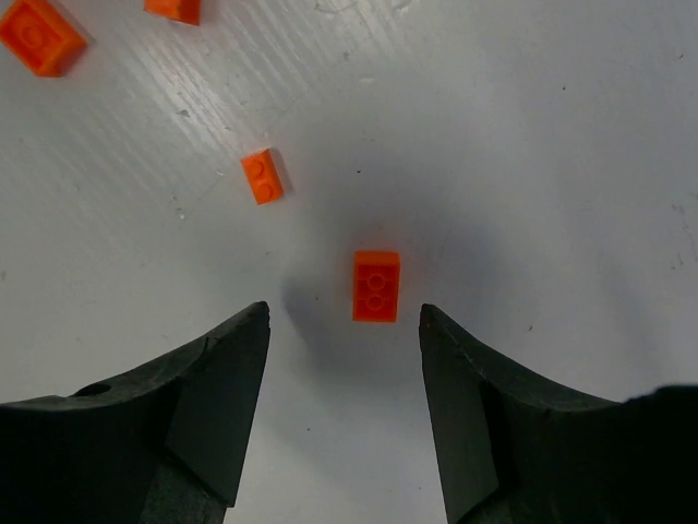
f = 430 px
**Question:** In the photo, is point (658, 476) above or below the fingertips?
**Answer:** below

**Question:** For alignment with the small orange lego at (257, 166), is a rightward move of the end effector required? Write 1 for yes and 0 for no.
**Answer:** 0

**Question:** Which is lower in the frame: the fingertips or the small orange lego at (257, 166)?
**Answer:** the fingertips

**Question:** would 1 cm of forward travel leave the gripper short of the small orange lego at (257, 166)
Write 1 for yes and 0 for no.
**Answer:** 1

